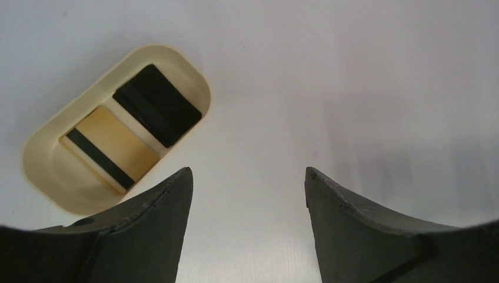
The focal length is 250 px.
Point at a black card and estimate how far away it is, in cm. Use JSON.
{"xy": [157, 105], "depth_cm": 29.9}
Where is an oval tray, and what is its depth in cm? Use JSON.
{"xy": [36, 162], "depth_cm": 25.0}
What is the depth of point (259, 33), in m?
0.34
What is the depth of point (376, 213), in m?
0.08
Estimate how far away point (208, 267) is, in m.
0.30
